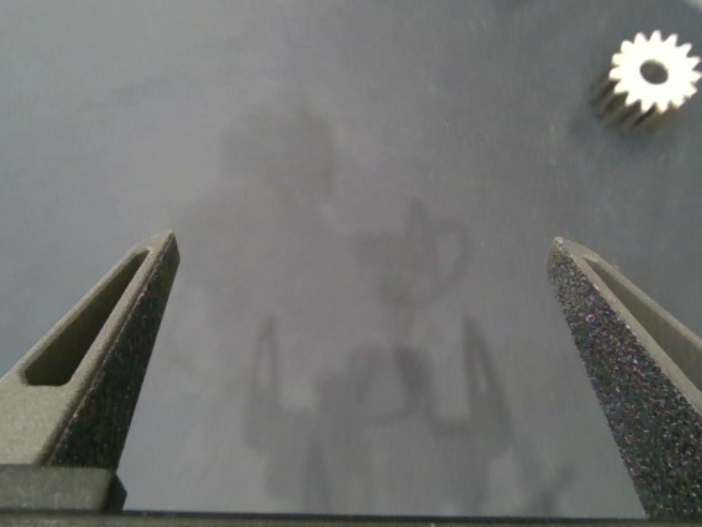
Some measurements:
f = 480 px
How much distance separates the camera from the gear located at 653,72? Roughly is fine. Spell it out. twenty-five centimetres
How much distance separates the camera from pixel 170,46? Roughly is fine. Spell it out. twenty-eight centimetres
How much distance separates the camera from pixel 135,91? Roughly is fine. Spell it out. twenty-eight centimetres
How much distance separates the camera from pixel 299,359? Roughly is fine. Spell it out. twenty-five centimetres
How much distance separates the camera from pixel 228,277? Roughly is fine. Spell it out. twenty-six centimetres
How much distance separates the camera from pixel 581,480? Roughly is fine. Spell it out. twenty-four centimetres
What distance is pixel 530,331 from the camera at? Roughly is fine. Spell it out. twenty-five centimetres
